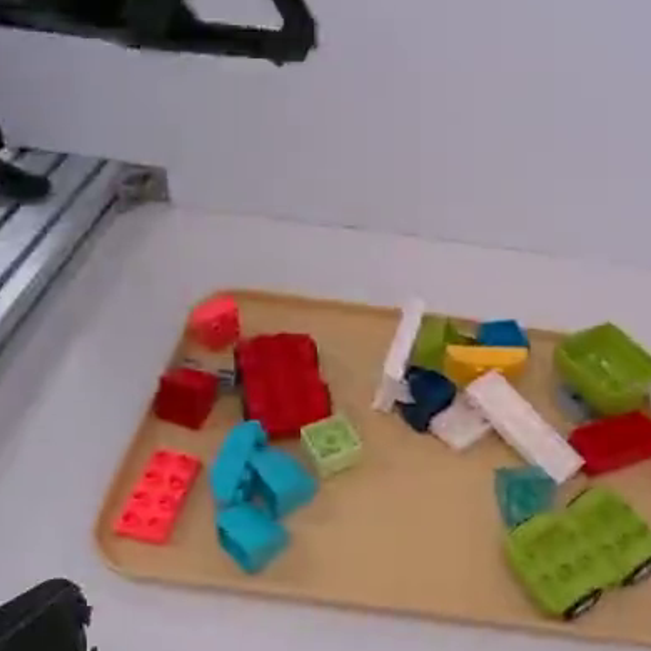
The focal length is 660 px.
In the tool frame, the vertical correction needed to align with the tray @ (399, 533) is 0.208 m down.
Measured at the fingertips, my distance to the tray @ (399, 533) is 0.341 m.
